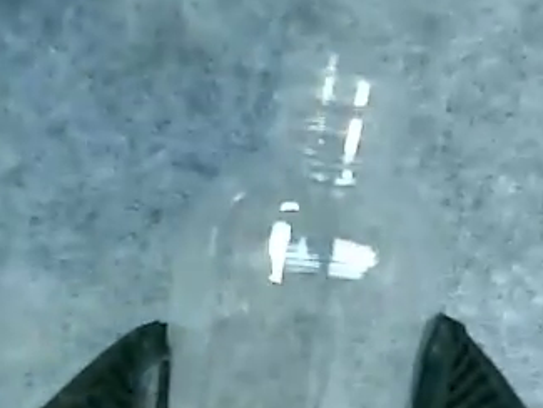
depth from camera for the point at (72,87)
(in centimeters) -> Estimated at 13.3 cm.
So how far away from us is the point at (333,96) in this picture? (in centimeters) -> Roughly 13.4 cm.
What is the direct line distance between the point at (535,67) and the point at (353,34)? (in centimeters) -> Best guess: 3.4 cm.
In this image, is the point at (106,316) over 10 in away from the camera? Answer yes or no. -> No.
